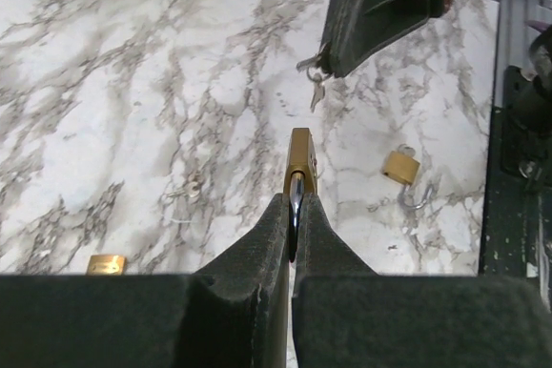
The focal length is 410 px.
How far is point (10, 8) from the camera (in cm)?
52.7
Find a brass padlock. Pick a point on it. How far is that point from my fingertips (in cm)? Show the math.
Where the fingertips would meet: at (297, 203), depth ≈ 14.9 cm
Brass padlock: at (401, 165), depth ≈ 47.6 cm
Forward = object depth - fingertip depth = 47.6 - 14.9 = 32.7 cm
Right of the fingertips ≈ 10.4 cm
Down from the fingertips ≈ -0.2 cm
Straight-line distance = √(forward² + right² + down²) = √(32.7² + 10.4² + (-0.2)²) = 34.3 cm
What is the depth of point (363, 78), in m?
0.560
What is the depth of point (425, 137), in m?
0.520
